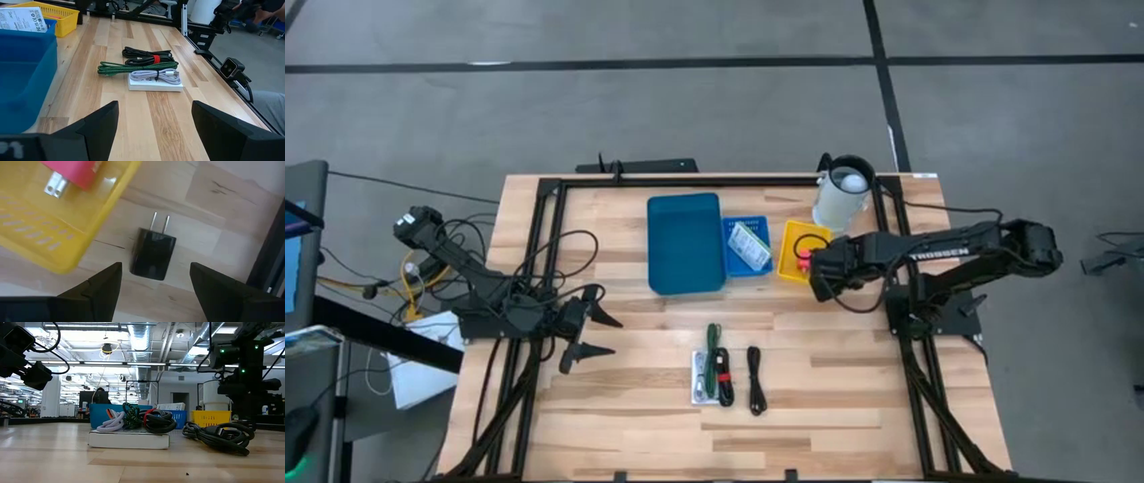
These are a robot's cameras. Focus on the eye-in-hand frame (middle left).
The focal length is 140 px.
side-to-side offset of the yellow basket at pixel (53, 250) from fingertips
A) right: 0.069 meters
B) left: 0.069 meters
B

